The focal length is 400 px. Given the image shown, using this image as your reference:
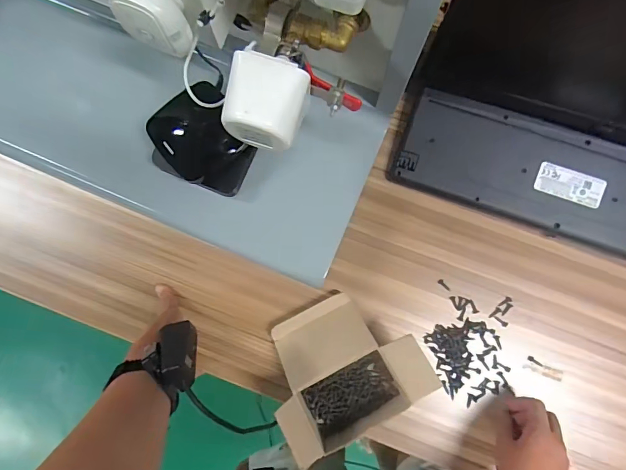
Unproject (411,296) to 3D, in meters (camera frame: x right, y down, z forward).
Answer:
(0.141, 0.088, 0.565)

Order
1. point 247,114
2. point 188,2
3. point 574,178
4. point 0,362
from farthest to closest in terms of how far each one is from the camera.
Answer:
point 0,362 → point 574,178 → point 188,2 → point 247,114

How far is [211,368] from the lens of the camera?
542 mm

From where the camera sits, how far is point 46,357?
144.9 centimetres

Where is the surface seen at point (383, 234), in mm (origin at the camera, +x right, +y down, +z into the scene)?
(102, 0, 571)

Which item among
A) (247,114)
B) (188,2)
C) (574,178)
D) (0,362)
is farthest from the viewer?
(0,362)

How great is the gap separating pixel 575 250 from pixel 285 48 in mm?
473

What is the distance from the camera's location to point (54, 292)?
568 mm

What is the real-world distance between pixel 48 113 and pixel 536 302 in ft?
2.768

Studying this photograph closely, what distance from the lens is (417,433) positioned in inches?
21.42

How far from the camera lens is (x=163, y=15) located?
34.4cm

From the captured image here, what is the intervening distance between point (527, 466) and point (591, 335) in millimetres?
209

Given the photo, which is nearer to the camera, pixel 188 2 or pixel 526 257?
pixel 188 2

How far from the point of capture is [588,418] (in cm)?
54.7

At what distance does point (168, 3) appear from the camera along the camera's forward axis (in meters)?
0.343

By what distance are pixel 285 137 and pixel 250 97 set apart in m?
0.045

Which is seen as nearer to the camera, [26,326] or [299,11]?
[299,11]

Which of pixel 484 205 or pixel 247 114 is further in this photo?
pixel 484 205

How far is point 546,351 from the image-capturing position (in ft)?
1.796

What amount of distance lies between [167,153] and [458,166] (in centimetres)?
39.2

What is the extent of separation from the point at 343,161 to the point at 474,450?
419mm

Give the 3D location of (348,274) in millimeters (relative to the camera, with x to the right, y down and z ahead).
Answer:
(50, 56, 560)

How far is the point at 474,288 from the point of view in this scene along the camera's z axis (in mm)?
560
